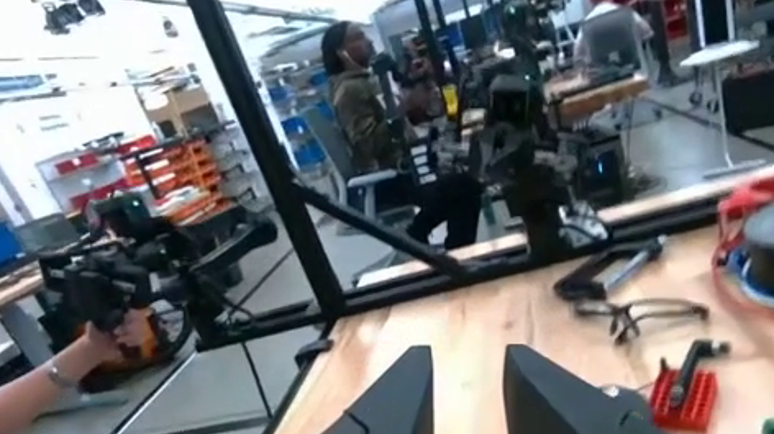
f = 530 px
Operator: How far is the small red bit holder @ (689, 416) laterally from where the fingertips are? In m, please. Leave out the unit. Positive means left.
Robot: -0.207
Operator: In the direction the gripper is pointing, how far off is the small red bit holder @ (689, 416)? In m, please. Leave out the unit.
Robot: 0.261
Operator: Estimate the vertical offset, in the gripper frame, from the end-effector axis to the small red bit holder @ (689, 416). In m, please. Leave out the unit. Positive means down.
Robot: +0.194
